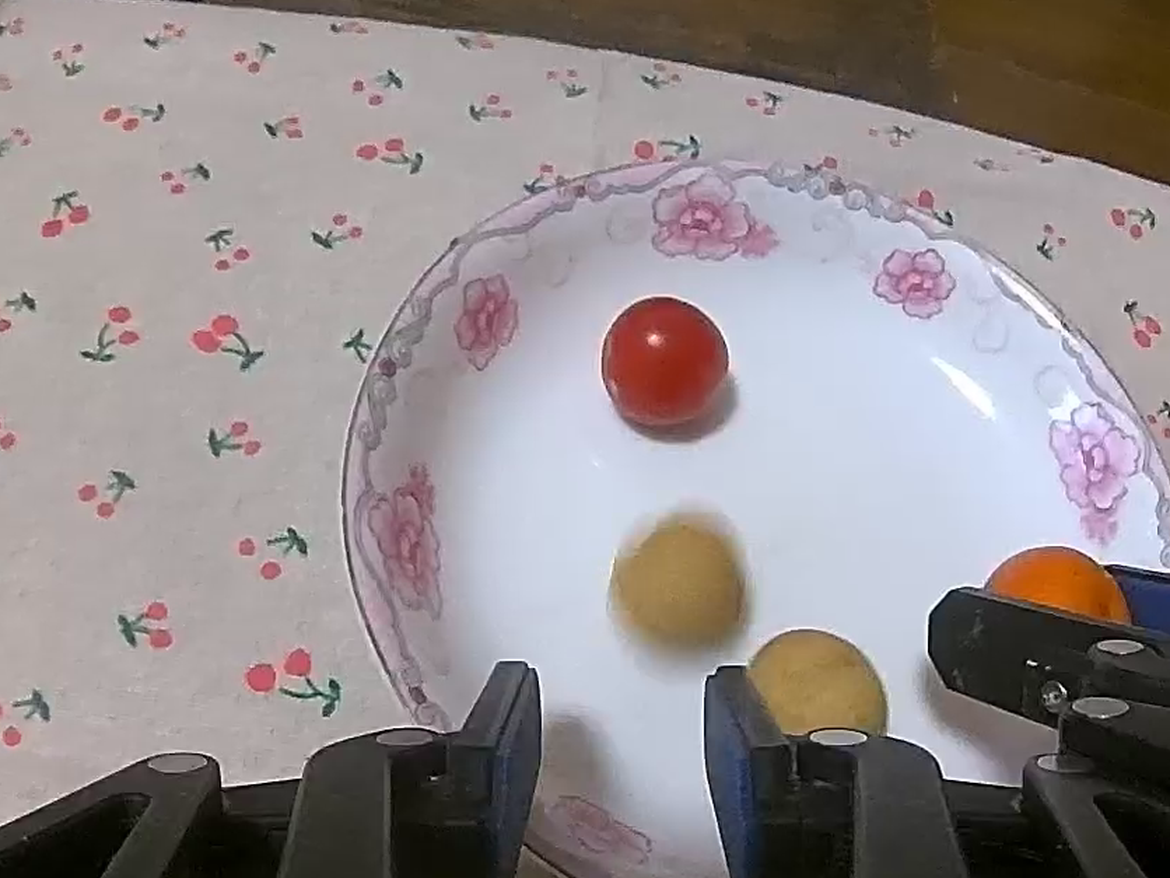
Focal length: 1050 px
Operator: Suppose the white plate at column 917, row 417 gets flicked horizontally so it leaves the picture as soon as possible. Does it go left or right?
Robot: Right
Operator: Someone directly in front of the camera, looking back at it, wants to face the white plate at column 917, row 417. Should they turn left or right?
Robot: Left
